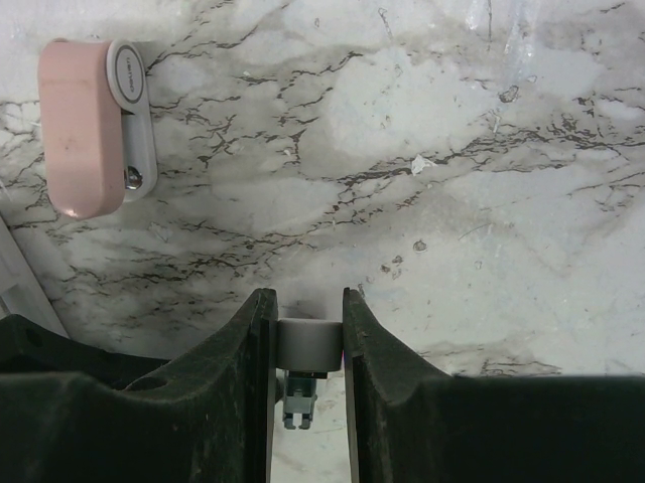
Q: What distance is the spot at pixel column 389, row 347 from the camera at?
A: 91 millimeters.
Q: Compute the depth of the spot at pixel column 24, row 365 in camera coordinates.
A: 141 millimeters.
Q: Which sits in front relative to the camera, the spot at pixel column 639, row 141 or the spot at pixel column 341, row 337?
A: The spot at pixel column 341, row 337.
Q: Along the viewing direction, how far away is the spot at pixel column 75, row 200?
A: 159 millimeters.
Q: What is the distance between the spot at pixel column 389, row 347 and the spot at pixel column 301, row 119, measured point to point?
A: 118 millimeters.
